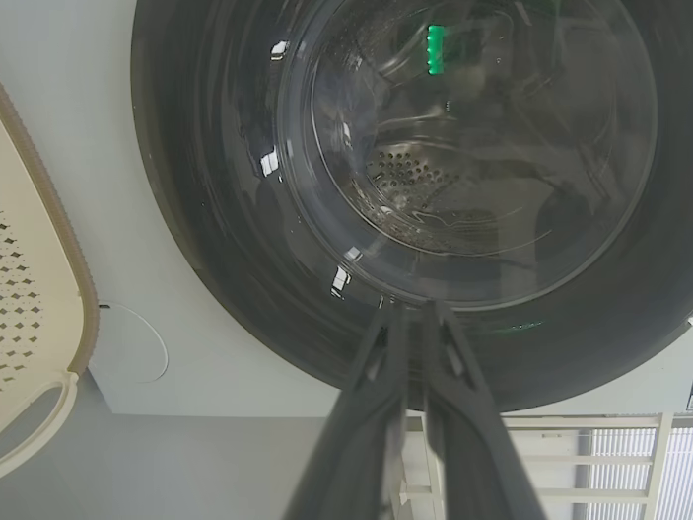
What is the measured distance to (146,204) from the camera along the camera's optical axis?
1.553 ft

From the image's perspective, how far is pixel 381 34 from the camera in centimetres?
36.2

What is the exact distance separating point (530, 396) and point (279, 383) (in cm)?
27.0

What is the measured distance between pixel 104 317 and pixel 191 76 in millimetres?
301

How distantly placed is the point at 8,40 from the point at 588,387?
569 mm

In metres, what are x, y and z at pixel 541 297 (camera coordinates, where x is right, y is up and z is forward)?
(0.170, -0.033, 0.397)

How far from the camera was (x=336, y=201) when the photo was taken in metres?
0.425

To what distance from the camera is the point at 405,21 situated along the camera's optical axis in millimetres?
355

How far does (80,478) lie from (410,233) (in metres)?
0.492

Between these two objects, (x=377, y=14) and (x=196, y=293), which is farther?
(x=196, y=293)

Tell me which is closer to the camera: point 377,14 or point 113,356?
point 377,14

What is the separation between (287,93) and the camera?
1.269 ft

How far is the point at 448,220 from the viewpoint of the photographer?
0.410m

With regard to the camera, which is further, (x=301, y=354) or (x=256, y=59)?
(x=301, y=354)

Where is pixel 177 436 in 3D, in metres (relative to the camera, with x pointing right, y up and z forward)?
(-0.252, -0.271, 0.782)

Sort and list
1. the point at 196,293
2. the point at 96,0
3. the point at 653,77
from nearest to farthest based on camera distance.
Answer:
the point at 653,77 → the point at 96,0 → the point at 196,293

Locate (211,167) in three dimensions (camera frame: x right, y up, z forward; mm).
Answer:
(-102, 72, 399)

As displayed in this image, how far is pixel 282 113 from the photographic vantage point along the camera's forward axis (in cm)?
39.4

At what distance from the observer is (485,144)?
376 millimetres

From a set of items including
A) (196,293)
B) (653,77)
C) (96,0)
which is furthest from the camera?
(196,293)

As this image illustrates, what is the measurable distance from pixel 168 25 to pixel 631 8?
32.2 centimetres

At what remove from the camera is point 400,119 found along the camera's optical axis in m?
0.387

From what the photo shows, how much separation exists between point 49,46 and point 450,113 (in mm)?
329
